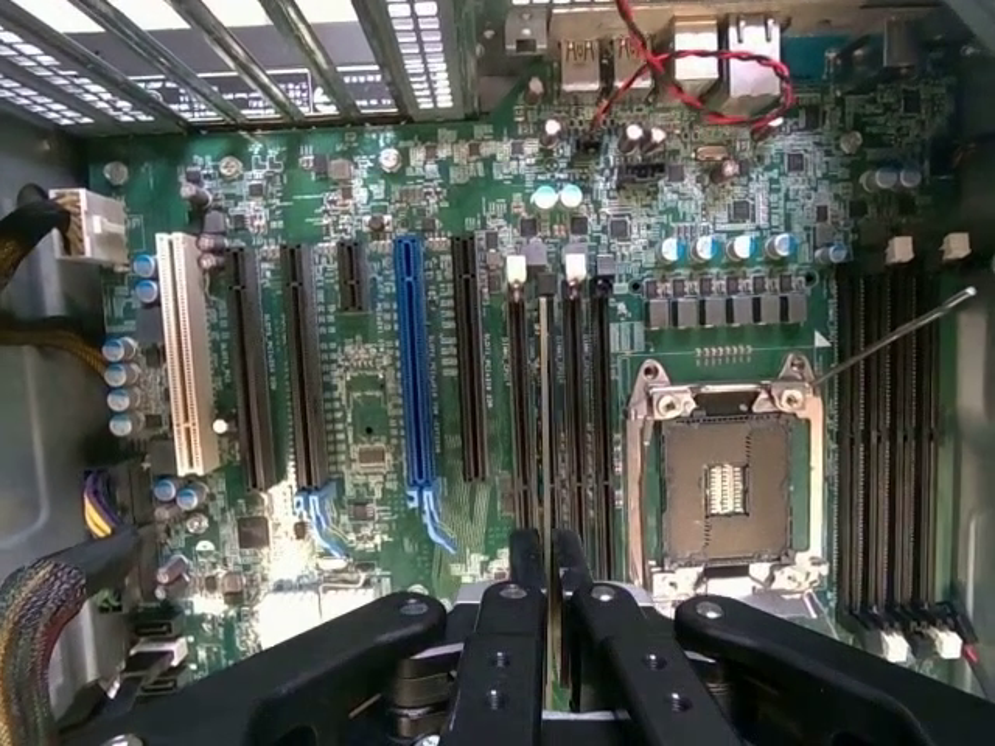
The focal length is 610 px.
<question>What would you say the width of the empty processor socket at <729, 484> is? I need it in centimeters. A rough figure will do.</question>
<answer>5 cm.</answer>
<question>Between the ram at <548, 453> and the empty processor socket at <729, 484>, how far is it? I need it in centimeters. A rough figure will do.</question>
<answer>7 cm.</answer>
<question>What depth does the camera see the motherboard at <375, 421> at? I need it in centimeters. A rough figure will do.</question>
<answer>23 cm.</answer>
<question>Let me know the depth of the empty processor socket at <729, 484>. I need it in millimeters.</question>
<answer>236 mm.</answer>
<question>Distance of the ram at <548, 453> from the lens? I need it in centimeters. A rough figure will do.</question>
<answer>23 cm.</answer>
